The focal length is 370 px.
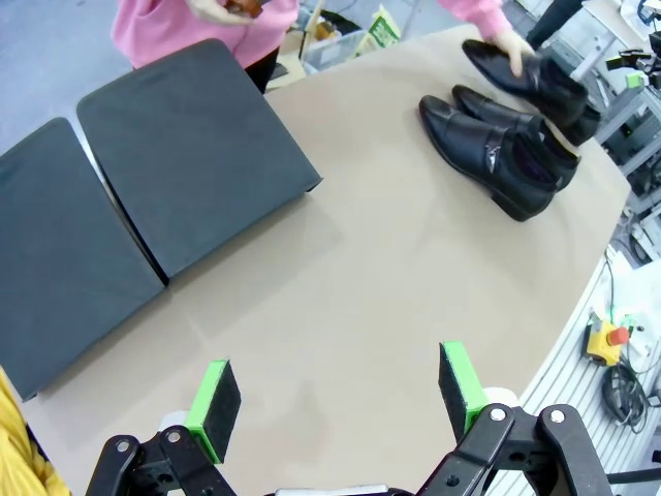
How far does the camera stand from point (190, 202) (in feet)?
1.264

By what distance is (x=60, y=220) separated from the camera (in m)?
0.322

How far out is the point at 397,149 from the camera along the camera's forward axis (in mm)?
573

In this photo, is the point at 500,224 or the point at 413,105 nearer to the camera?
the point at 500,224

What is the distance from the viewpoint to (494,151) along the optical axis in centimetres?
52.2

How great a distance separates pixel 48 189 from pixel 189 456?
37.8 centimetres

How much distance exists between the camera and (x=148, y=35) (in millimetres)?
489

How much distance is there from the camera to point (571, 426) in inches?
3.08

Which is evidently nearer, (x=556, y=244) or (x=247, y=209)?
(x=247, y=209)

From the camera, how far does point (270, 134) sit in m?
0.433

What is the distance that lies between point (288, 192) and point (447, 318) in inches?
10.37

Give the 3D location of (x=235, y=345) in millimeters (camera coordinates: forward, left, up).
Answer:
(412, 110, -105)

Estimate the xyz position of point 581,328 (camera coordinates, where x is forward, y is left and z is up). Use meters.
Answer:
(0.687, -0.552, -0.163)

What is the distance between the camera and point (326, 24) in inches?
69.99

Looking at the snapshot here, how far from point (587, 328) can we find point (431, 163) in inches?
20.52

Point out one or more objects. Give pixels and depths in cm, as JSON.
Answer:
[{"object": "stand", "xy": [190, 160], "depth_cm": 39.2}]

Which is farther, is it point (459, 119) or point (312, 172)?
point (459, 119)

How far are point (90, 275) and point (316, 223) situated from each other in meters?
0.287
